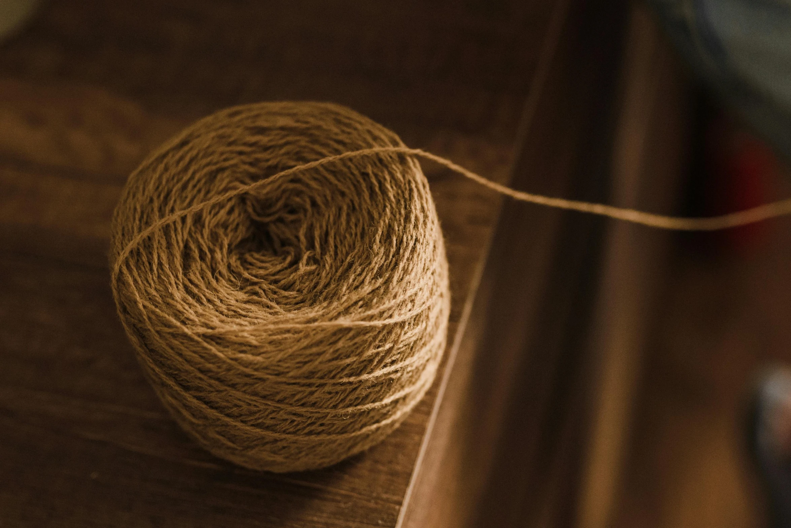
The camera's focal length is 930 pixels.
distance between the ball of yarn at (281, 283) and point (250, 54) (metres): 0.143
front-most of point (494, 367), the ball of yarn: ball of yarn
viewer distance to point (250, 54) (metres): 0.384
